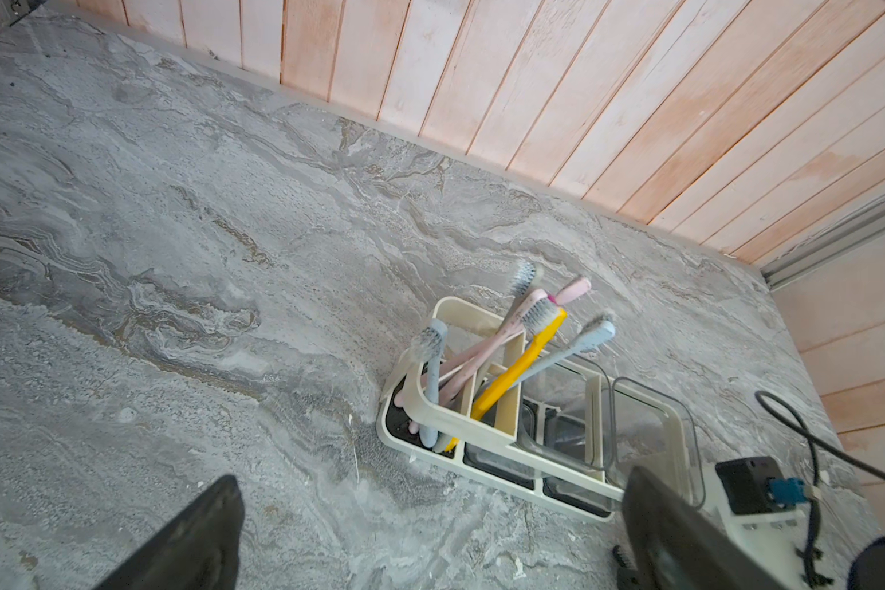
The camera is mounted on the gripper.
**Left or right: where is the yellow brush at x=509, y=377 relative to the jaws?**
Right!

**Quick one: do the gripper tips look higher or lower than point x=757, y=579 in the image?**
Higher.

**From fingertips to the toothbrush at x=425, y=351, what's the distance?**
144mm.

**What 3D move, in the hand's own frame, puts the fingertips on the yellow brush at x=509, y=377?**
Right: 46mm, down: 71mm, forward: 115mm.

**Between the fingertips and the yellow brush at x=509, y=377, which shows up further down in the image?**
The fingertips.

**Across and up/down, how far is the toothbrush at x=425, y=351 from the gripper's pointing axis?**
Left: 4mm, down: 64mm.

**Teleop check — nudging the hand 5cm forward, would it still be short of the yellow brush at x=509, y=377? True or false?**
true

